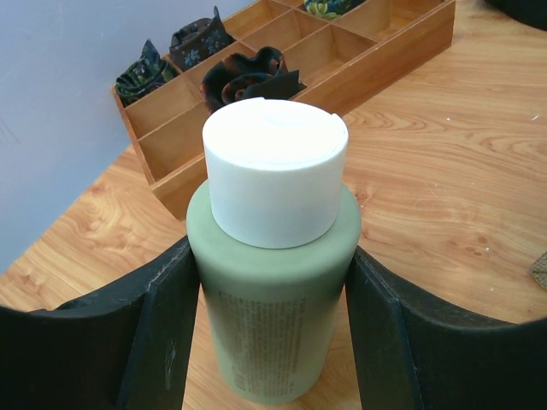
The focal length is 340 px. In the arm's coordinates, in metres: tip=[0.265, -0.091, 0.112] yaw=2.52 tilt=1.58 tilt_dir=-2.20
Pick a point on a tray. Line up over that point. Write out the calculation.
Tray: at (312, 40)
Going straight down, the gripper lands at: (277, 249)
Offset right in the image ≈ 0.023 m
Offset up in the image ≈ 0.303 m
Image right, in the arm's axes = (cos(yaw), sin(yaw)) = (cos(2.52), sin(2.52)) = (-0.813, 0.582)
Image up, in the arm's axes = (-sin(yaw), cos(yaw)) = (-0.582, -0.813)
Move = offset right × image right + offset up × image up = 0.023 × (-0.813, 0.582) + 0.303 × (-0.582, -0.813) = (-0.195, -0.233) m
Target = tip + move = (0.265, -0.091) + (-0.195, -0.233) = (0.070, -0.324) m
Distance to move = √((-0.195)² + (-0.233)²) = 0.304 m
Lined up already (within 0.02 m)? 0.304 ≥ 0.02, so no
